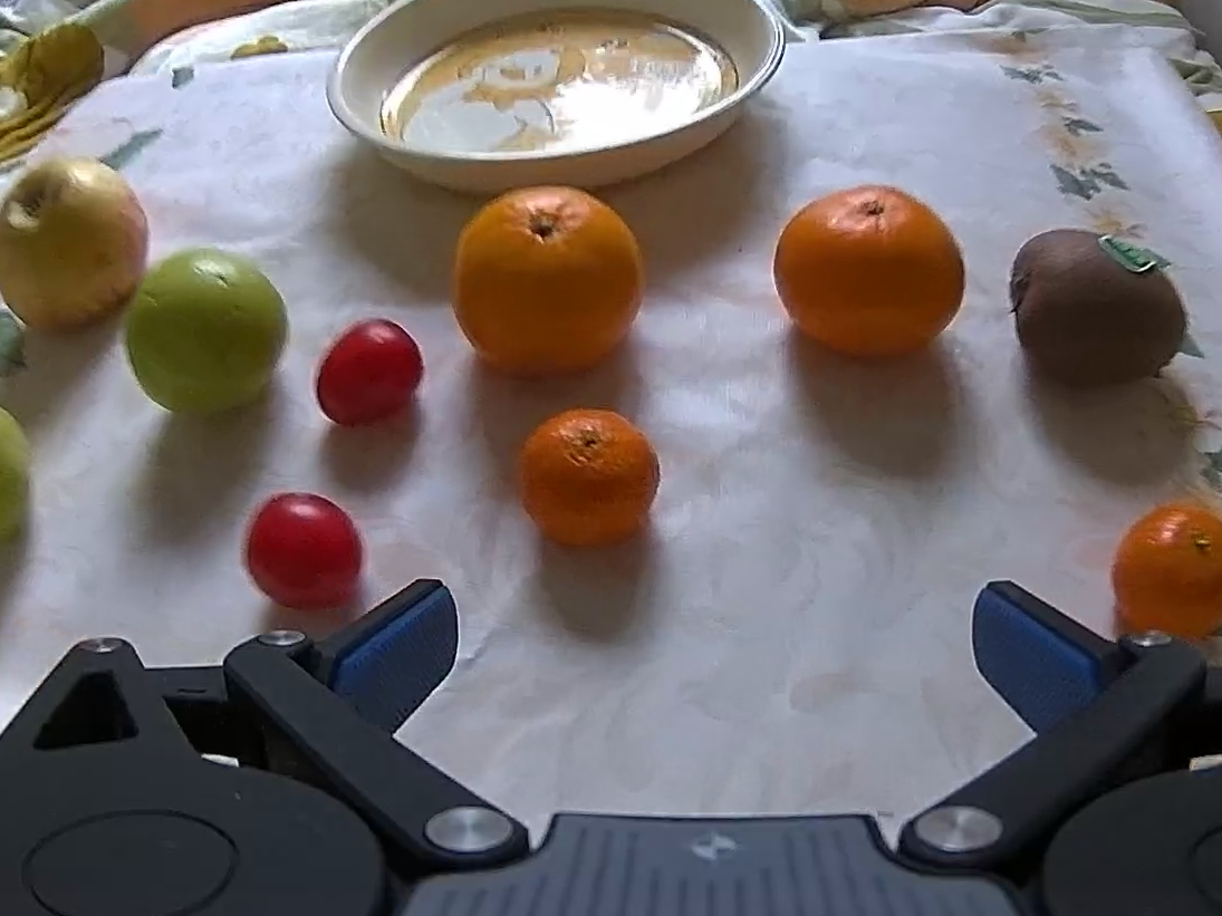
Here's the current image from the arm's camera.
> The arm nudges the small mandarin at pixel (589, 474) directly toward the kiwi at pixel (1097, 308). In which image direction does the small mandarin at pixel (589, 474) move, right or left?
right
> Scanning upward from the bottom edge of the image, which of the small mandarin at pixel (589, 474) or the kiwi at pixel (1097, 308) do you hit first?
the small mandarin
